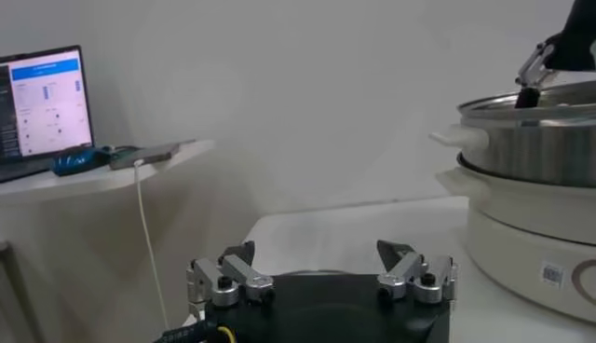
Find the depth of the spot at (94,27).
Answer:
74.8 cm
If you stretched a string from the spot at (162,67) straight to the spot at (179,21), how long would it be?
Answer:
11.3 cm
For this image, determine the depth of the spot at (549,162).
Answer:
27.7 cm
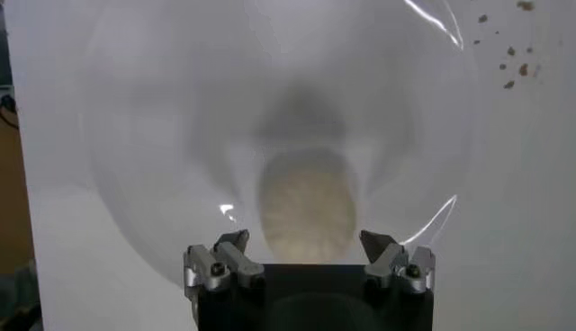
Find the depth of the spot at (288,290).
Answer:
14.6 cm
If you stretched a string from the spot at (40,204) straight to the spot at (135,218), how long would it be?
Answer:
8.8 cm
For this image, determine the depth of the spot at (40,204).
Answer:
25.4 cm
